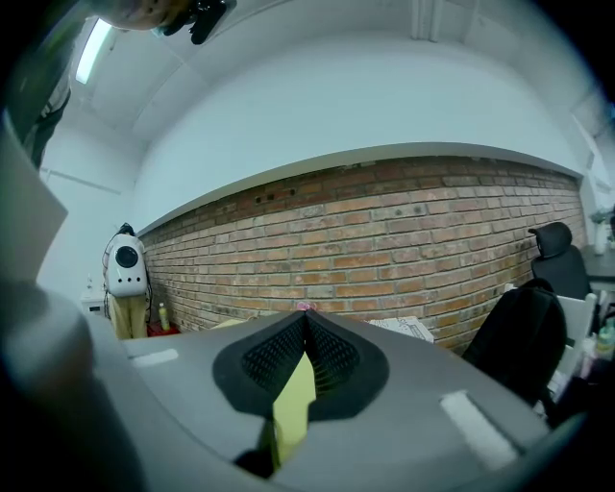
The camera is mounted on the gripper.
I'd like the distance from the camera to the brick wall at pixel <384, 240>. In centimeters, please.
53.6 centimeters
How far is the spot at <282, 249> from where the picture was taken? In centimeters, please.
65.5 centimeters
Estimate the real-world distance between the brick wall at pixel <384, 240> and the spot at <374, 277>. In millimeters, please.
150 millimeters
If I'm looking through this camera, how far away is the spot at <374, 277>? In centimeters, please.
53.3 centimeters
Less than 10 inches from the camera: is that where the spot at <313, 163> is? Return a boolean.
false
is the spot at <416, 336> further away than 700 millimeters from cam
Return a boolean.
false
